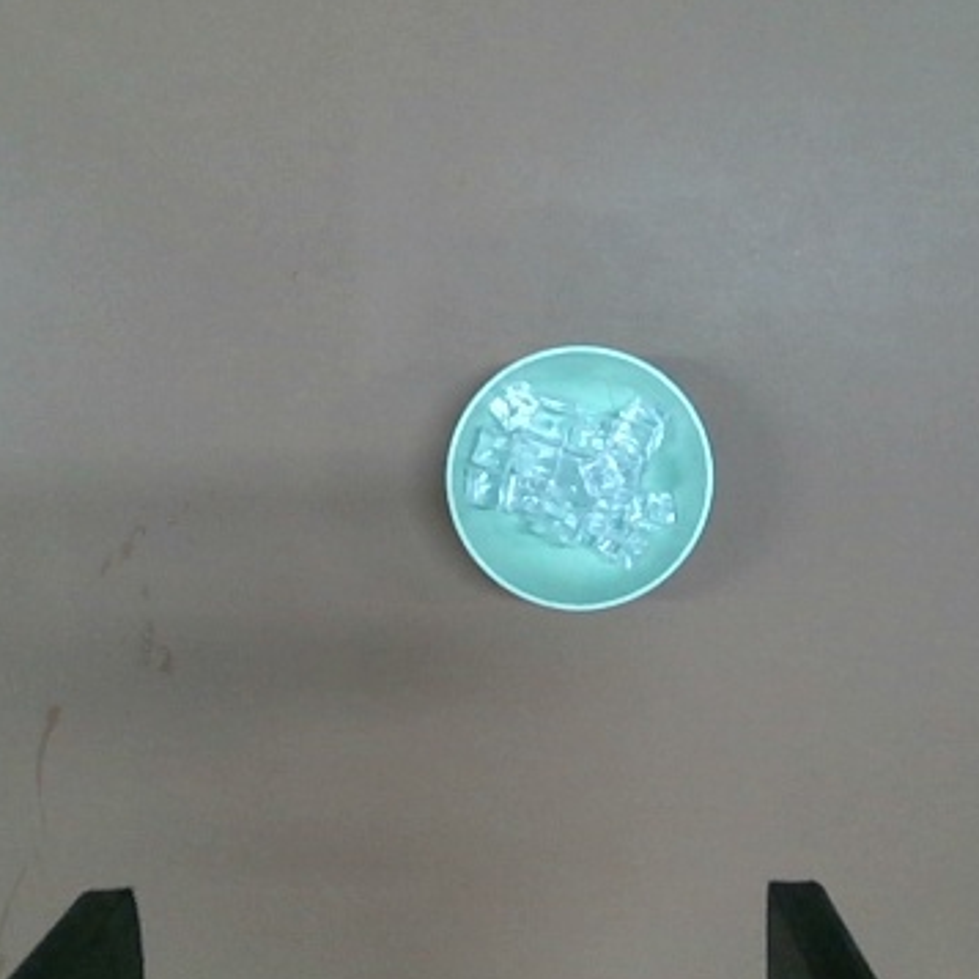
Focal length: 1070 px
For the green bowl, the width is 13.4 cm.
